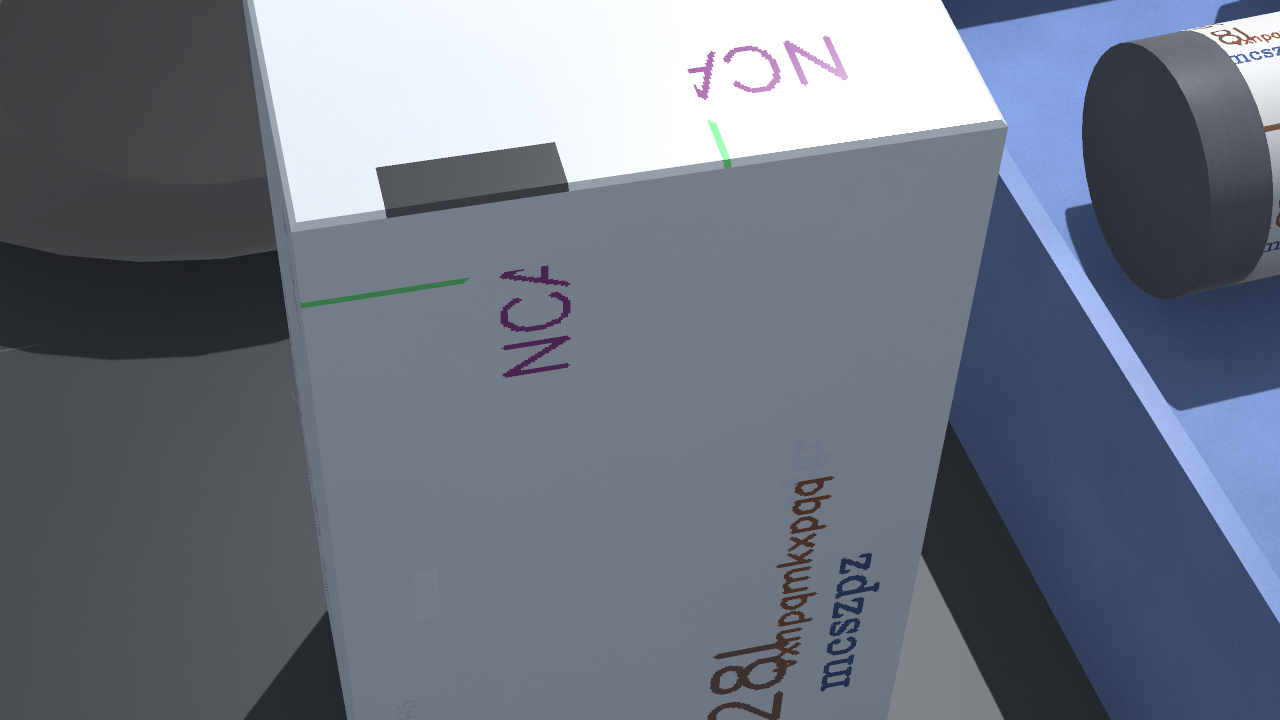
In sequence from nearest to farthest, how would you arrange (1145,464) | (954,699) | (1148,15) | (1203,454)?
(1145,464) → (954,699) → (1203,454) → (1148,15)

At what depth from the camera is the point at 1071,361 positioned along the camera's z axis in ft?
1.345

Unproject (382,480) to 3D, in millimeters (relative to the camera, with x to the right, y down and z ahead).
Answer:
(-37, 17, 307)

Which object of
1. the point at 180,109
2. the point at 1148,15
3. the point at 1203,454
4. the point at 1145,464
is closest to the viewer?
the point at 1145,464

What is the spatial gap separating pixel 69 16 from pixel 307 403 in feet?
0.884

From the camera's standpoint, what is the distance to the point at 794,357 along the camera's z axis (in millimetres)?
309

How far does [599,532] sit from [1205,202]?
0.642 ft

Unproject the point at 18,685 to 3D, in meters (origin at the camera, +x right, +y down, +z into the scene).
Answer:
(-0.124, 0.065, 0.427)

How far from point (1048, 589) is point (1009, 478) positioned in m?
0.025

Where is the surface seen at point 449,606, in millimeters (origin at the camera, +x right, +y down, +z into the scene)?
(-30, 38, 334)

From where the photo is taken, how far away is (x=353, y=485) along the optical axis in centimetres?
30.7

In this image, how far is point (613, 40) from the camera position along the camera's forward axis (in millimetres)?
293

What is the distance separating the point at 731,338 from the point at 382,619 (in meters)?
0.074

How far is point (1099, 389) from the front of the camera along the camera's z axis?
0.401 meters

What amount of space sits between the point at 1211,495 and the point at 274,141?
0.180m

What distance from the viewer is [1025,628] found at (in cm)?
44.2

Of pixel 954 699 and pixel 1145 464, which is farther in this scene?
pixel 954 699

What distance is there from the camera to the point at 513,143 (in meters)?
0.279

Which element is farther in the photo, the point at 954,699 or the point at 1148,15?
the point at 1148,15

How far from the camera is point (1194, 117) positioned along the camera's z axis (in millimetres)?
461

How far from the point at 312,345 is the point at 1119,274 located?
0.274 meters

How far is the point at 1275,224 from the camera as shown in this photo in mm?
469
